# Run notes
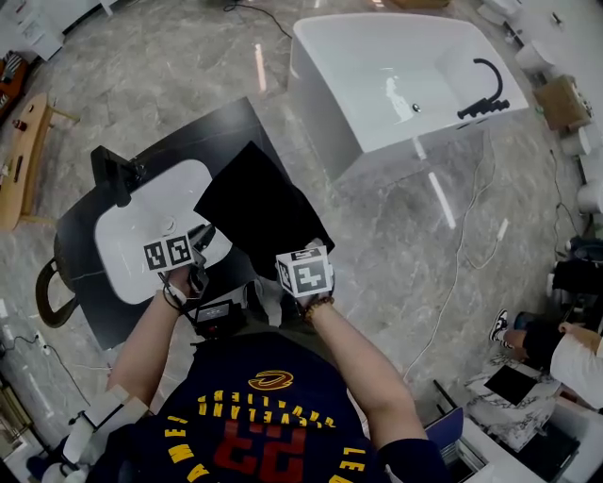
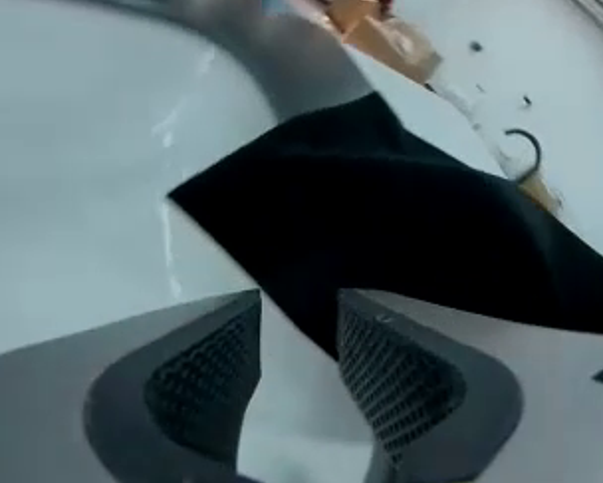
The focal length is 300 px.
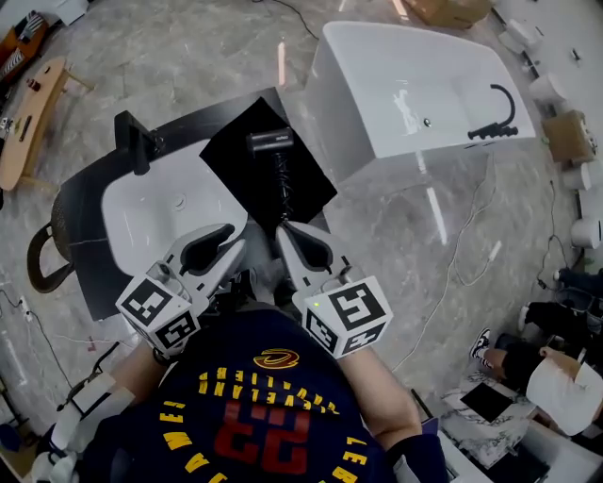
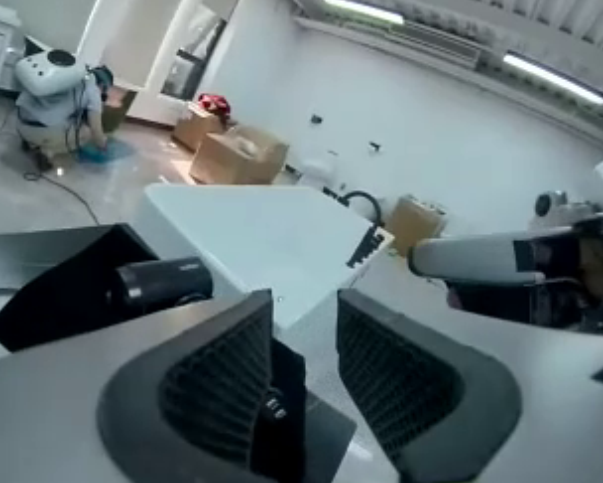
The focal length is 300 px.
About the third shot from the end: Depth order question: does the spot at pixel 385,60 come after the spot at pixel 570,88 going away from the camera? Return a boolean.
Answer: false
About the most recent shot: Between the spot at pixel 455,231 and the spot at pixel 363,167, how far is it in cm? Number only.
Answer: 169
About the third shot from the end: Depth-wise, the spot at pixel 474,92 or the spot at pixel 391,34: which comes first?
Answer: spot at pixel 391,34
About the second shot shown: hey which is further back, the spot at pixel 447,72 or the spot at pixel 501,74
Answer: spot at pixel 447,72
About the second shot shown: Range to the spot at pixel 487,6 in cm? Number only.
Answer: 307
